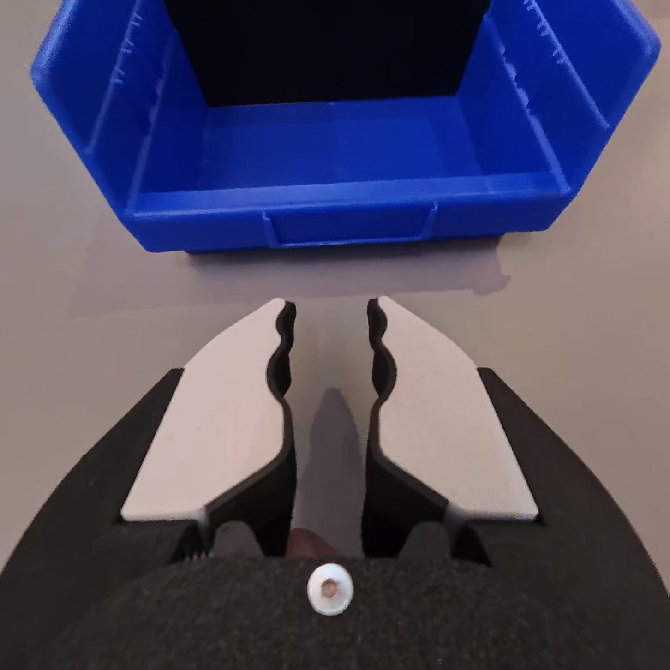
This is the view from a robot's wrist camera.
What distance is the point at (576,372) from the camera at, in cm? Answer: 18.2 cm.
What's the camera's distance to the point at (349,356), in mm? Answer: 188 mm.
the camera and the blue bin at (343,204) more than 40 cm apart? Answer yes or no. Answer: No.
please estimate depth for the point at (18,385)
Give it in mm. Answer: 183 mm.
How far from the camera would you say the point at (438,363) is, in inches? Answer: 3.7 in.
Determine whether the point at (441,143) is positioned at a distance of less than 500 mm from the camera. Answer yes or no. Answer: Yes.
